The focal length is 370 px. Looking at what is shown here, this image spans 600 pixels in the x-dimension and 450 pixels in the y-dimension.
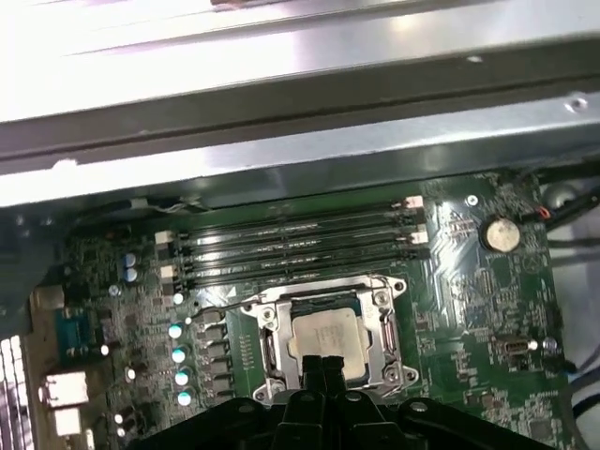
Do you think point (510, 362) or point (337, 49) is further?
point (337, 49)

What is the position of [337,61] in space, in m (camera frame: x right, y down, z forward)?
(0.027, -0.117, 0.258)

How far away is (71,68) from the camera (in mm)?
258

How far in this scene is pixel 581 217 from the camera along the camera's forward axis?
245 millimetres

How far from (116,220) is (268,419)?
0.164 m

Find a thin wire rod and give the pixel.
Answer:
(220, 307)

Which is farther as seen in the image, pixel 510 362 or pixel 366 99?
pixel 510 362

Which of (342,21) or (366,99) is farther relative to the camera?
(342,21)

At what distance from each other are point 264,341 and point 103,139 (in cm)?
16.9

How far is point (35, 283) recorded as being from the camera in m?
0.182

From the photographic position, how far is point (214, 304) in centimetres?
23.1

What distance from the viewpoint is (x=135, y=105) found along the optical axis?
0.082 metres

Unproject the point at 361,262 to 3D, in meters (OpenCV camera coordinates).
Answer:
(0.039, 0.021, 0.228)

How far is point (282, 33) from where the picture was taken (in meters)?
0.259

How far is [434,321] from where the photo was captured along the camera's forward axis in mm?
229

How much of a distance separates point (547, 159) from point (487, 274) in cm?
7.7

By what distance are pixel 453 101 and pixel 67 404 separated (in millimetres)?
238

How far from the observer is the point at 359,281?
0.228 metres
